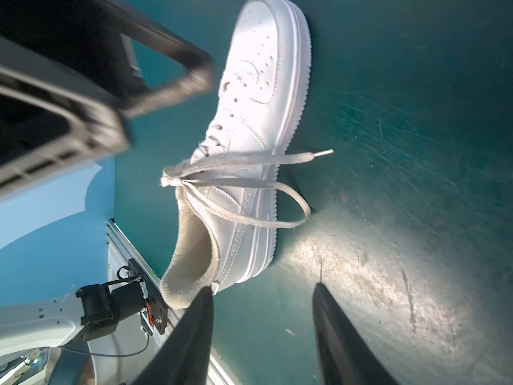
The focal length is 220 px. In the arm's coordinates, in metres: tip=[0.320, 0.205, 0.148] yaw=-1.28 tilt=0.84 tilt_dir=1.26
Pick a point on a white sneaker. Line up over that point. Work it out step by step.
White sneaker: pixel (224, 182)
Going straight down, the gripper lands at: (361, 224)
Gap right in the image ≈ -0.084 m
Gap up in the image ≈ 0.036 m
Image right, in the arm's axes = (cos(yaw), sin(yaw)) = (cos(-1.28), sin(-1.28)) = (0.287, -0.958)
Image up, in the arm's axes = (-sin(yaw), cos(yaw)) = (0.958, 0.287)
Move = gap right × image right + gap up × image up = -0.084 × (0.287, -0.958) + 0.036 × (0.958, 0.287) = (0.010, 0.091) m
Goal = tip + move = (0.320, 0.205) + (0.010, 0.091) = (0.330, 0.296) m
Distance to move = √(0.010² + 0.091²) = 0.092 m
Lined up to begin with (within 0.02 m)? 0.092 ≥ 0.02, so no
